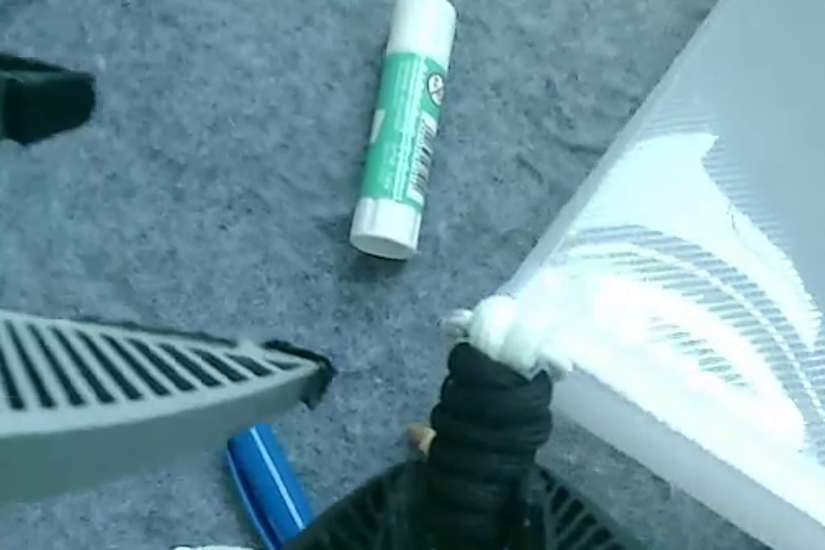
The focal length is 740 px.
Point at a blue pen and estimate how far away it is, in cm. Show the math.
Position in the image: (277, 504)
Endpoints: (242, 500), (293, 474)
Size in the image = √((293 - 242)² + (500 - 474)²) = 57 px
Physical size ≈ 1.6 cm
Depth = focal length × physical size / size in the image = 740 × 1.6 / 57 = 20.8 cm
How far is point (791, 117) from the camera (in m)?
0.240
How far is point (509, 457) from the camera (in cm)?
12.4
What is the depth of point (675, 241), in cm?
23.0
